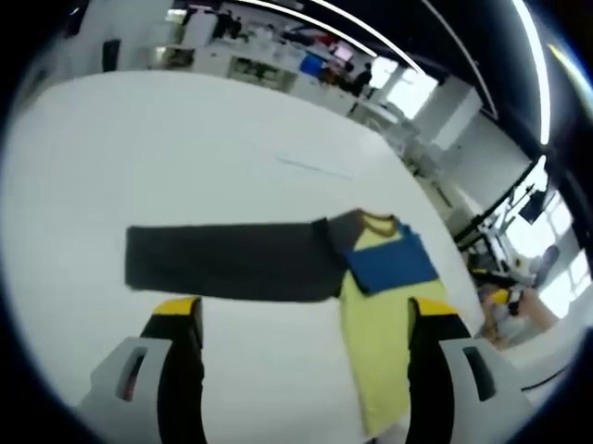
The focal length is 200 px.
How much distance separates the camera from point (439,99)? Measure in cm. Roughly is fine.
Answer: 294 cm.
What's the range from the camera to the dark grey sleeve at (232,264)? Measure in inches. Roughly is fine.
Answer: 9 in.
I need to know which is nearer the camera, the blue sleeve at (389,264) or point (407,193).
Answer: The blue sleeve at (389,264).
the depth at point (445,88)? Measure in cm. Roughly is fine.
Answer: 274 cm.
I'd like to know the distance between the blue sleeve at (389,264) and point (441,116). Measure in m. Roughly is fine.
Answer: 4.34 m.
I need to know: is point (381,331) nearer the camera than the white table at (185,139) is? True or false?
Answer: True.
